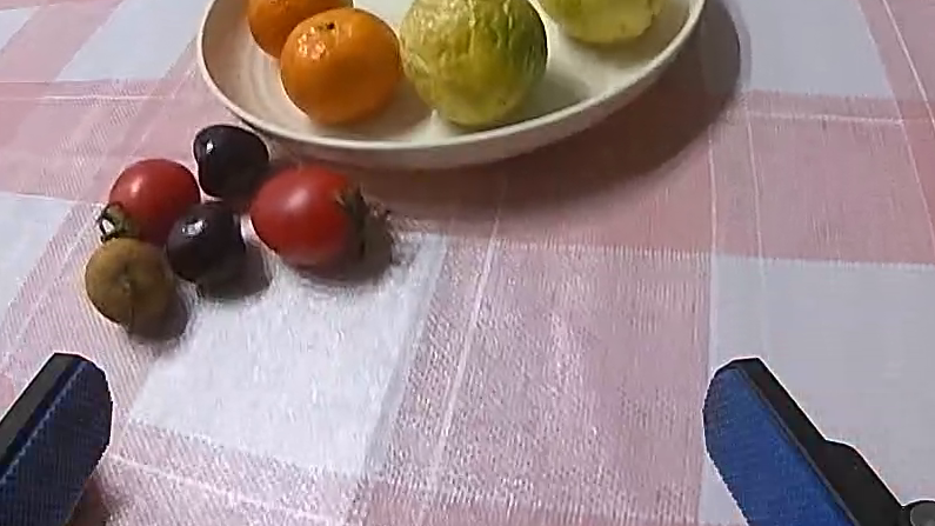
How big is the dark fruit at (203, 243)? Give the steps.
Actual size ≈ 2.4 cm
Endpoints: (195, 207), (214, 285)
Size in pixels = √((214 - 195)² + (285 - 207)²) = 80 px
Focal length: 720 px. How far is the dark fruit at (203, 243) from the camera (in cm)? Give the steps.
Depth = focal length · actual size / size in pixels = 720 · 2.4 / 80 = 21.6 cm
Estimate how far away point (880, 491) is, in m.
0.069
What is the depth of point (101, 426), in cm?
10.6
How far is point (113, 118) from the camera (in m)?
0.294
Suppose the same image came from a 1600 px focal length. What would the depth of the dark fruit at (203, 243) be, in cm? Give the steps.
Depth = focal length · actual size / size in pixels = 1600 · 2.4 / 80 = 48.0 cm
